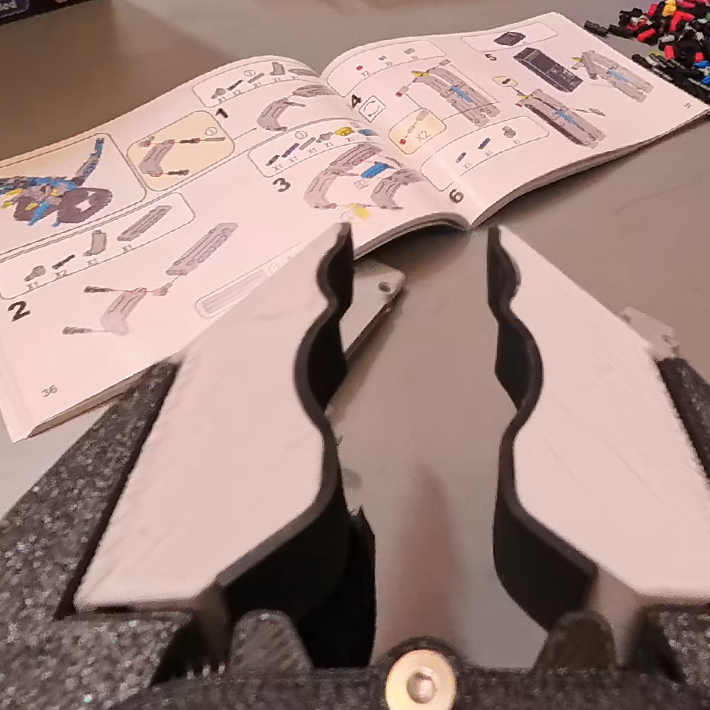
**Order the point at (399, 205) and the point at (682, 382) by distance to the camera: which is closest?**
point at (682, 382)

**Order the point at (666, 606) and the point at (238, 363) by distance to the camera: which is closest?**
point at (666, 606)

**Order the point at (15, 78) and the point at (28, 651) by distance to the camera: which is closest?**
point at (28, 651)

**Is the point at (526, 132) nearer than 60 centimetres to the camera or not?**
Yes

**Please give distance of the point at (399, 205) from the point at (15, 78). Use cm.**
20.6

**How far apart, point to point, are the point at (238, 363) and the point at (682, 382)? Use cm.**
6.6

